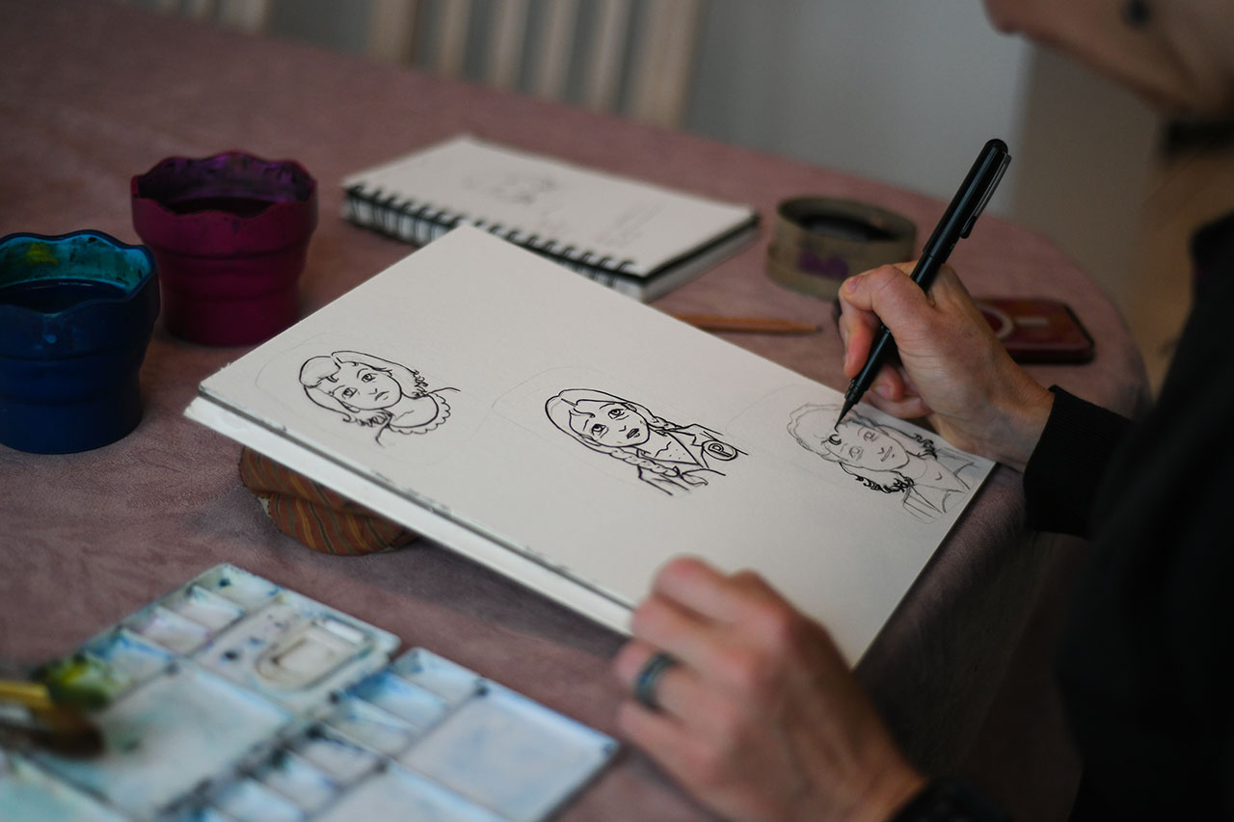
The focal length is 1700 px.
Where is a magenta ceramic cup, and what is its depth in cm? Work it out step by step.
Location: (228, 243)
Edge pixels: (215, 154), (239, 344)
Apparent span = sqrt((239 - 215)^2 + (344 - 154)^2) = 192 px
Physical span: about 8.2 cm
Depth = focal length * physical span / apparent span = 1700 * 8.2 / 192 = 72.6 cm
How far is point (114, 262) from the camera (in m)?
0.69
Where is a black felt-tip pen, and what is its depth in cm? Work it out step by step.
Location: (937, 251)
Edge pixels: (836, 426), (1004, 142)
Apparent span = sqrt((1004 - 836)^2 + (426 - 142)^2) = 330 px
Physical span: about 13.7 cm
Depth = focal length * physical span / apparent span = 1700 * 13.7 / 330 = 70.6 cm
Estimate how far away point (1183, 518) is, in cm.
54.5
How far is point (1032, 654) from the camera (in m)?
0.86
